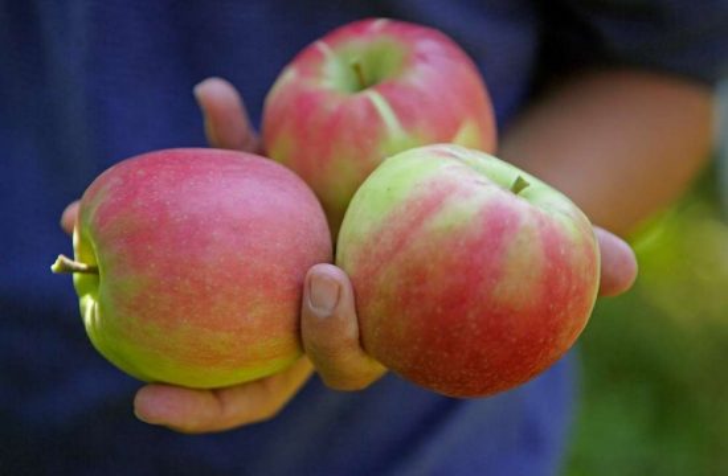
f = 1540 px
1. Not the length, the width: how wide is the apple @ x=196, y=265?
(A) 14.8 cm (B) 28.9 cm (C) 7.6 cm
C
2. How far is the apple stem @ x=72, y=266 to the apple @ x=196, y=265?
(A) 2.4 cm (B) 1.4 cm (C) 0.8 cm (D) 4.2 cm
D
